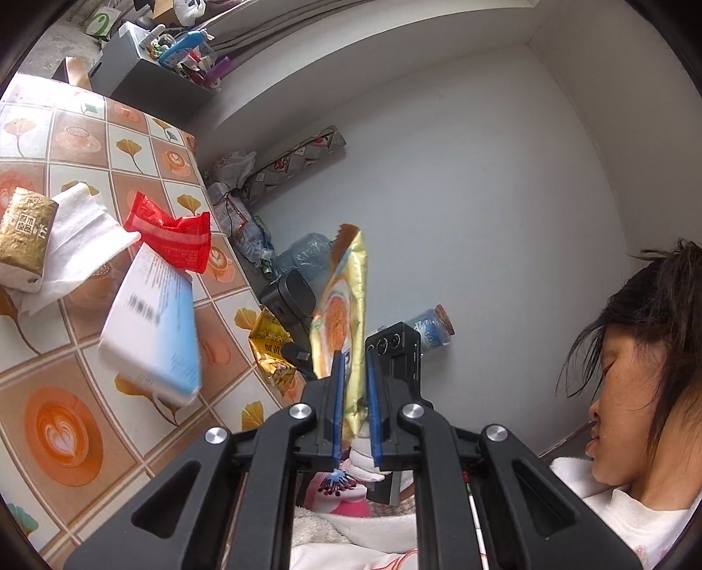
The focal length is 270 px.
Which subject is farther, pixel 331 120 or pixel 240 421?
pixel 331 120

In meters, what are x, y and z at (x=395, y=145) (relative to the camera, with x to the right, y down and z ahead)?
(0.285, -0.960, 1.520)

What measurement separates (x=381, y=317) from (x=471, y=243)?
788 millimetres

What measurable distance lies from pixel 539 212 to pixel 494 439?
206.0cm

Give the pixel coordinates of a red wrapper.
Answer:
[169, 236]

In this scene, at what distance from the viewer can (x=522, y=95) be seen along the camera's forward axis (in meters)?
1.295

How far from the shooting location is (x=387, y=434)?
0.069m

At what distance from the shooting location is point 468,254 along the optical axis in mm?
1671

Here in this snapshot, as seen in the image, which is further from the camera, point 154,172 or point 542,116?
point 542,116

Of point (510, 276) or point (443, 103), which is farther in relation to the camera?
point (510, 276)

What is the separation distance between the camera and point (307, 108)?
1304 millimetres

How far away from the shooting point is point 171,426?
168mm

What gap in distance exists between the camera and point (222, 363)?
0.883 ft

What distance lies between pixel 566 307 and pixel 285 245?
2.197 m

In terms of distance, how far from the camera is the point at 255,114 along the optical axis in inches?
42.88

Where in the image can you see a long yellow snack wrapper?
[346,298]

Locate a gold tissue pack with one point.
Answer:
(26,232)

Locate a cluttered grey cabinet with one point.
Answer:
(148, 74)

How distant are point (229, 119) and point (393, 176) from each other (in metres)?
1.035

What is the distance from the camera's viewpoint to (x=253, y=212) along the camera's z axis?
1.697m

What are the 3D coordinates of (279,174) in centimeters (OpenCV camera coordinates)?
(-43.5, -73.5, 148.1)
